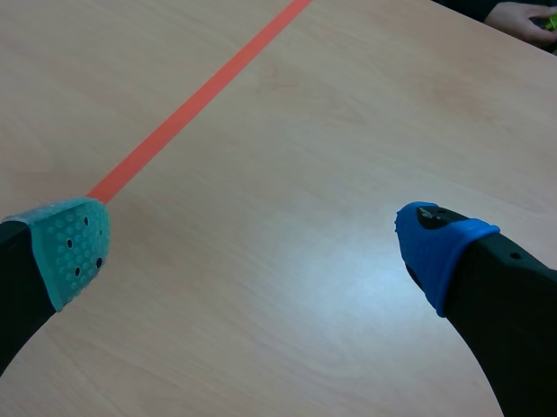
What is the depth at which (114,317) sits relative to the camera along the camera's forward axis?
278mm

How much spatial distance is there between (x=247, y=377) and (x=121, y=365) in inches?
3.71

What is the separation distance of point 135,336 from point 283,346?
0.12m

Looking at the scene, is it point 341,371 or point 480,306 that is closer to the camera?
point 480,306

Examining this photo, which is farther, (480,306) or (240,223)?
(240,223)

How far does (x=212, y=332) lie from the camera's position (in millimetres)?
280

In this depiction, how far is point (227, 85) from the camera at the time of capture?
40.1 centimetres

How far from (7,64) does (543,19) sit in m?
0.74

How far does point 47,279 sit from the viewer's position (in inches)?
3.60

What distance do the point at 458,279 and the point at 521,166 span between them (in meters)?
0.39

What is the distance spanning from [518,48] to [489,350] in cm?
57.8

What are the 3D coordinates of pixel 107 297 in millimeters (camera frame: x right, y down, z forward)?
(-138, 71, 285)

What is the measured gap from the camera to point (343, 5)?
496mm

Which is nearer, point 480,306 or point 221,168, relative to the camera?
point 480,306

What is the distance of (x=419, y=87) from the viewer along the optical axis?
433mm

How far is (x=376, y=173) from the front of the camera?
36.6cm

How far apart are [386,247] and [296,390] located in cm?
14.8

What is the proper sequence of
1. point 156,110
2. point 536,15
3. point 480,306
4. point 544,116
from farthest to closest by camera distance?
point 536,15, point 544,116, point 156,110, point 480,306

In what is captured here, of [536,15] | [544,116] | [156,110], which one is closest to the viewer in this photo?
[156,110]

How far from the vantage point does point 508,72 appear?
1.531 ft

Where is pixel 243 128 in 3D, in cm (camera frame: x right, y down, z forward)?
(-3.7, -8.5, 37.6)

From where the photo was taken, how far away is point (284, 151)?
0.37m

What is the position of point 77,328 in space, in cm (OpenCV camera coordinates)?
(-15.4, 9.3, 27.2)
